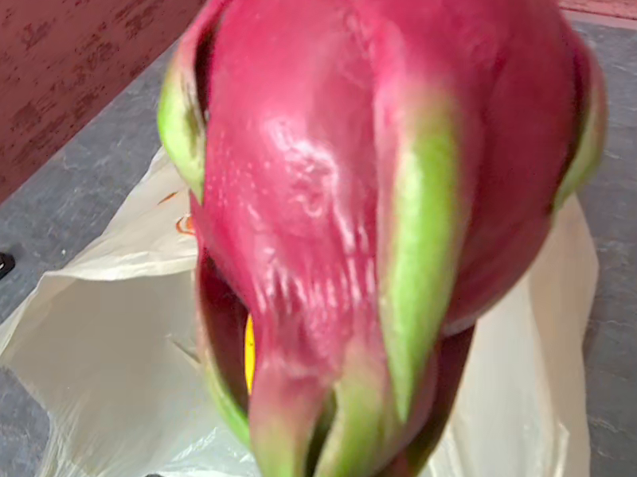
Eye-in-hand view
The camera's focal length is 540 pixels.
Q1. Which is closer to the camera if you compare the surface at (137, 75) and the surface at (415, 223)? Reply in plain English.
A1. Between the surface at (137, 75) and the surface at (415, 223), the one that comes first in depth is the surface at (415, 223).

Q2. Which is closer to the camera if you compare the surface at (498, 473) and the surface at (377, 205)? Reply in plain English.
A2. Between the surface at (498, 473) and the surface at (377, 205), the one that comes first in depth is the surface at (377, 205).

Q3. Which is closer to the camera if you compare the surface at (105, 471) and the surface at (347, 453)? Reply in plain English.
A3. Between the surface at (105, 471) and the surface at (347, 453), the one that comes first in depth is the surface at (347, 453).

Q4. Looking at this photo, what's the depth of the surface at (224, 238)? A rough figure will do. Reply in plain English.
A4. The estimated depth of the surface at (224, 238) from the camera is 78 millimetres.

